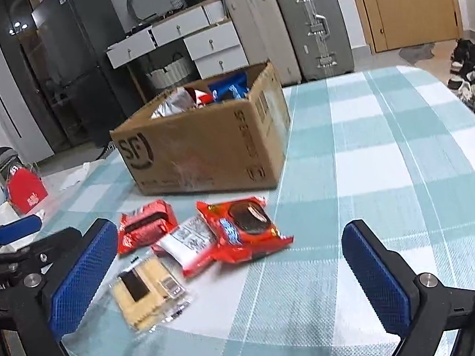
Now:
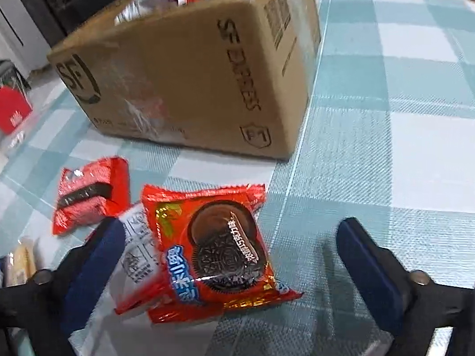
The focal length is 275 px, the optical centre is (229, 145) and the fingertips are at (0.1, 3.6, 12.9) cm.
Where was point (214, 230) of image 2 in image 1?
[242, 212]
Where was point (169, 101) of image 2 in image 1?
[204, 159]
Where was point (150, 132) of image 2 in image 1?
[187, 184]
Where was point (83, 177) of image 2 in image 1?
[144, 212]
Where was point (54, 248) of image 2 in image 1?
[117, 266]
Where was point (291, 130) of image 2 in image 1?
[275, 169]
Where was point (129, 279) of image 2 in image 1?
[192, 251]
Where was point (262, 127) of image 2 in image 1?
[259, 166]
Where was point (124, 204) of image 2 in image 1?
[175, 225]
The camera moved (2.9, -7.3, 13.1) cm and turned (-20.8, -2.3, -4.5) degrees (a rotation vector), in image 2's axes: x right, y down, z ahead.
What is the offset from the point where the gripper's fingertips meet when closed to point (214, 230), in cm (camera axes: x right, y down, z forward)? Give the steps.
In image 1: (242, 212)
Lens distortion: small
Corrected for the turn = (242, 212) rotated by (20.8, 2.3, 4.5) degrees = (252, 112)
Disparity in y = 112 − 230 = -118 px
Pixels from centre = 112 − 145 = -33 px
Depth = (focal length × move down − pixels from centre × move ahead) / disparity = (275 × (-7.3) − (-33) × 13.1) / (-118) = (-2007.5 − (-432.3)) / (-118) = -1575.2 / (-118) = 13.3 cm
Right of the camera ≈ -0.8 cm
Down from the camera ≈ 4.3 cm
From the fingertips = (right, down, depth) − fingertips = (-0.8, 4.3, 13.3) − (0.1, 3.6, 12.9) = (-0.9, 0.7, 0.4) cm
Between the fingers? yes
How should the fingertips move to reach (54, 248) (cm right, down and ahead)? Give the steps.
In image 1: (117, 266)
Lens distortion: noticeable, but triangulation still works here
Corrected for the turn = (117, 266) rotated by (20.8, 2.3, 4.5) degrees = (133, 151)
Disparity in y = 151 − 248 = -97 px
Pixels from centre = 151 − 145 = 6 px
Depth = (focal length × move down − pixels from centre × move ahead) / disparity = (275 × (-7.3) − 6 × 13.1) / (-97) = (-2007.5 − 78.6) / (-97) = -2086.1 / (-97) = 21.5 cm
Right of the camera ≈ -17.3 cm
Down from the camera ≈ 10.0 cm
From the fingertips = (right, down, depth) − fingertips = (-17.3, 10.0, 21.5) − (0.1, 3.6, 12.9) = (-17.4, 6.4, 8.6) cm
Between the fingers? no
